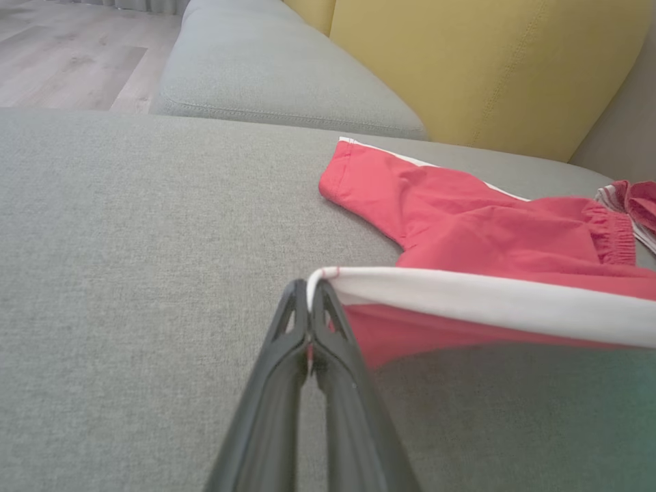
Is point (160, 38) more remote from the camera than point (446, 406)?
Yes.
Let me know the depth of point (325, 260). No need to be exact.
Around 25 centimeters.
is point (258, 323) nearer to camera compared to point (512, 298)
No.
